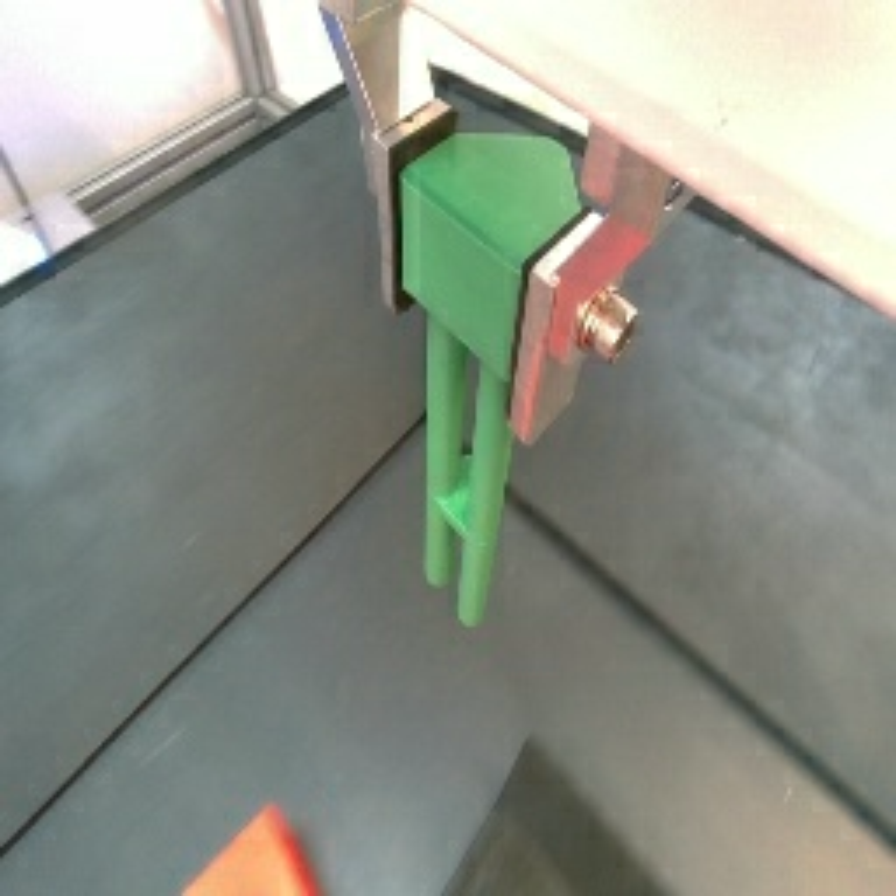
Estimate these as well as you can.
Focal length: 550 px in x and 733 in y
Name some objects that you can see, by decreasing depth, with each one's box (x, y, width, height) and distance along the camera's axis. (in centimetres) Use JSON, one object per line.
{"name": "dark grey block", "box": [0, 105, 420, 739], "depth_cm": 38.7}
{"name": "dark grey block", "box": [0, 438, 896, 458], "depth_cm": 37.8}
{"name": "dark grey block", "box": [514, 217, 382, 613], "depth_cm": 36.3}

